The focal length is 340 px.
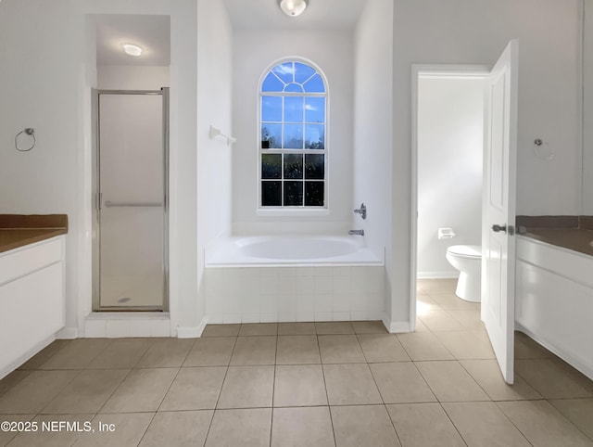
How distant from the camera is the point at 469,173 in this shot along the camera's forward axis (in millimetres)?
3889

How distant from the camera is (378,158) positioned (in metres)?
2.82

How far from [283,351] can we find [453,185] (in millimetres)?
2829

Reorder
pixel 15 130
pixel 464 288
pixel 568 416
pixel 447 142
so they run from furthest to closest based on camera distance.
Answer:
pixel 447 142 > pixel 464 288 > pixel 15 130 > pixel 568 416

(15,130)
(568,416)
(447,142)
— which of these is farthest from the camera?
(447,142)

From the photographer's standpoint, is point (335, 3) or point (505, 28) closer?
point (505, 28)

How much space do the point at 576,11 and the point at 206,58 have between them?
9.01ft

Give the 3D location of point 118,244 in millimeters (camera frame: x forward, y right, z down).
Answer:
(2707, -1434, 168)

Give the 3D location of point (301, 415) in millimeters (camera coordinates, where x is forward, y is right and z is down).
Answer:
(1590, 24, 908)

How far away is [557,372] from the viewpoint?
198 cm

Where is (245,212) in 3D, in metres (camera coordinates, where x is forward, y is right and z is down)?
(3.95, -0.60, -0.13)

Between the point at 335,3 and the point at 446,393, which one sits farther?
the point at 335,3

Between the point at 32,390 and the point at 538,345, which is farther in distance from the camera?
the point at 538,345

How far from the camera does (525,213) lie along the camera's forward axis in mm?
2506

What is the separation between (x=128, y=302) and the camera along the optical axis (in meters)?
2.57

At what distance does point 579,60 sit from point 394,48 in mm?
1362

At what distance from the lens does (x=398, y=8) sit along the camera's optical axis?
93.7 inches

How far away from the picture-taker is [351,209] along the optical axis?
4.00 metres

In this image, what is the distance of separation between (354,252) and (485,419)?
5.56ft

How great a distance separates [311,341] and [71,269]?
1771 millimetres

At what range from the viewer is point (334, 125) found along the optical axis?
3934 millimetres

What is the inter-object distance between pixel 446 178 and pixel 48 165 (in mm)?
3779

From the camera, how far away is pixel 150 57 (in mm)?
3234
